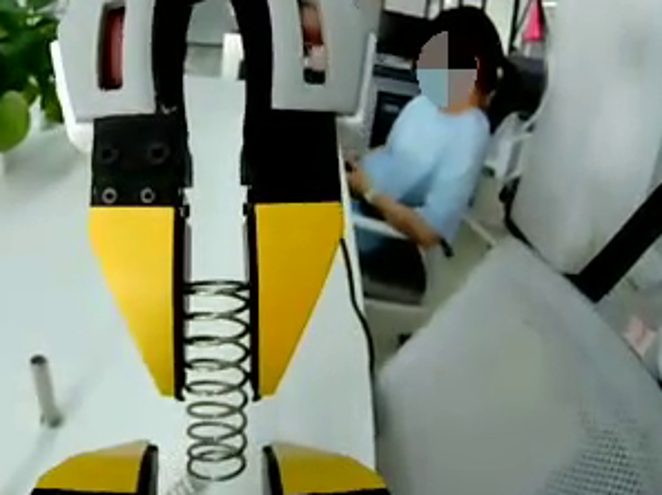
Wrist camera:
**Question:** What's the straight distance from the spring located at (215, 369) over to the metal pins located at (41, 389)? Report lengths in inches. Write numbers in words.
**Answer:** Eight inches

**Question:** What's the straight distance from the spot at pixel (101, 373) over to the spot at pixel (183, 239)? Report lengths in inches. Write numbers in words.
**Answer:** Eleven inches

**Question:** What's the straight distance from the spot at pixel (507, 32) over to the spot at pixel (594, 172)? Report lengths in inches. Write numbers in words.
**Answer:** One hundred fourteen inches

